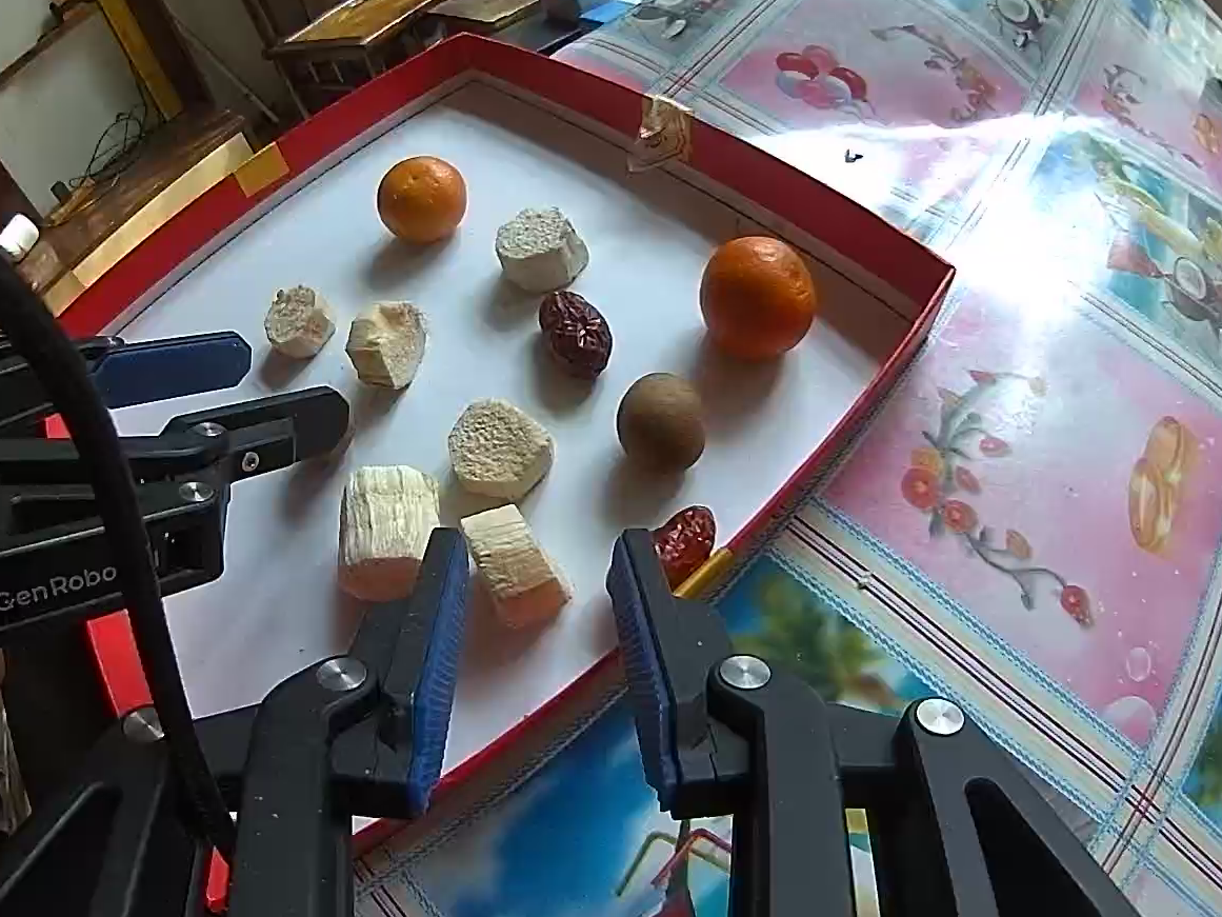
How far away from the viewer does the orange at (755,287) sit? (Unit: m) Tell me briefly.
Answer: The orange at (755,287) has a depth from the camera of 0.167 m.
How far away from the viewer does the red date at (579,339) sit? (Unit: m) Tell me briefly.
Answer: The red date at (579,339) has a depth from the camera of 0.185 m.
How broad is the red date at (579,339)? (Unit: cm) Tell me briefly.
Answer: To grasp the red date at (579,339), the gripper must open about 1.9 cm.
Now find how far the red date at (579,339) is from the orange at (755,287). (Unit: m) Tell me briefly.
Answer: As the crow flies, the orange at (755,287) to the red date at (579,339) is 0.052 m.
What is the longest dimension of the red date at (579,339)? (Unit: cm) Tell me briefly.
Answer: The maximum extent of the red date at (579,339) is roughly 2.8 cm.
